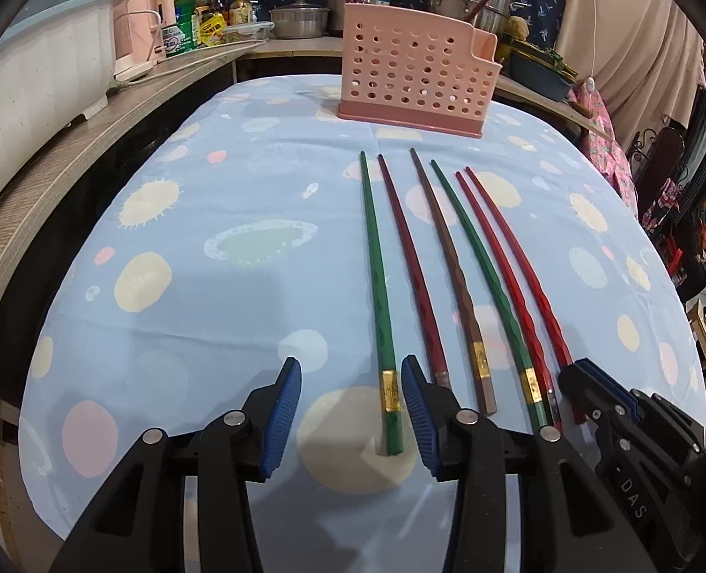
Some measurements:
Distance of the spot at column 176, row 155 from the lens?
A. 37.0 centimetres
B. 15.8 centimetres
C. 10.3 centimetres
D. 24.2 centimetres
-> D. 24.2 centimetres
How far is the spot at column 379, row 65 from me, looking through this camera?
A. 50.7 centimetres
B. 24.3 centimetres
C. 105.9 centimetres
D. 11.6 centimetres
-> B. 24.3 centimetres
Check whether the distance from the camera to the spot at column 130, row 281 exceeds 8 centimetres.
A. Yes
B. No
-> A. Yes
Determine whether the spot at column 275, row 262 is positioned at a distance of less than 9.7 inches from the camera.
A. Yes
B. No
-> A. Yes
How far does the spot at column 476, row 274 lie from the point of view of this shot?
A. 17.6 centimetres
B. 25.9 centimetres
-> A. 17.6 centimetres
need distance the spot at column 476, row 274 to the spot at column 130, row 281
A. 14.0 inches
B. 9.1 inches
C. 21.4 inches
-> B. 9.1 inches
